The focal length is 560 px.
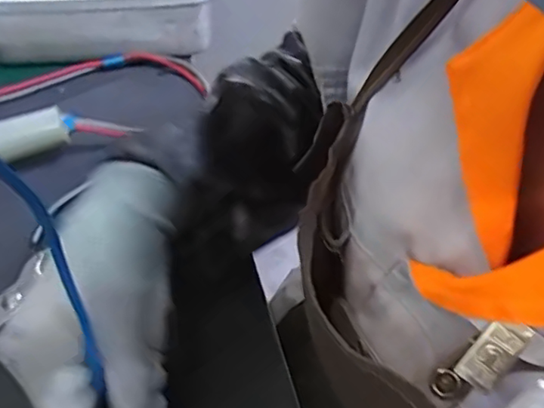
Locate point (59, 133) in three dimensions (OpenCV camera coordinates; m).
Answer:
(-0.161, -0.054, 0.442)

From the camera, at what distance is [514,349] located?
15.9cm

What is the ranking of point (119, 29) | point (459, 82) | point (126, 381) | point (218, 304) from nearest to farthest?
point (459, 82)
point (126, 381)
point (218, 304)
point (119, 29)

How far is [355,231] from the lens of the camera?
0.725ft

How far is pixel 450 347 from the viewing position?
0.194 meters

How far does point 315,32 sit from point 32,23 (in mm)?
337

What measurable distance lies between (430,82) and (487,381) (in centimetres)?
10.8

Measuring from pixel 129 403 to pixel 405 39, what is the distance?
20.1cm

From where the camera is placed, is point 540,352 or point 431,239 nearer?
point 540,352

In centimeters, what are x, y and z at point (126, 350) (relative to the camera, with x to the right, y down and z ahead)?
(-6.5, 6.6, 26.2)

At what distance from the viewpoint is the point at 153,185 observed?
0.285 m

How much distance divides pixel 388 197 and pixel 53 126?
31.6 centimetres

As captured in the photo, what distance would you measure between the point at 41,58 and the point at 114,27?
0.079 meters

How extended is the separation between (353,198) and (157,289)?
0.356ft

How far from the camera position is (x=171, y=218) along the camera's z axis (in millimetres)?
288

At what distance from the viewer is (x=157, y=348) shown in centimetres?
27.3

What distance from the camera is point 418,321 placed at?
8.00 inches

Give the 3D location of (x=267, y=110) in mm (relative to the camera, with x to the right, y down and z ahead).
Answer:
(-3, -58, 351)

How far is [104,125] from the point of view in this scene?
1.513ft

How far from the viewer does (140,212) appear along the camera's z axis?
0.917 feet

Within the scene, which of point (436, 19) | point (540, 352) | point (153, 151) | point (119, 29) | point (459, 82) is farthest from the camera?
point (119, 29)

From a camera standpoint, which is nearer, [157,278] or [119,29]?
[157,278]
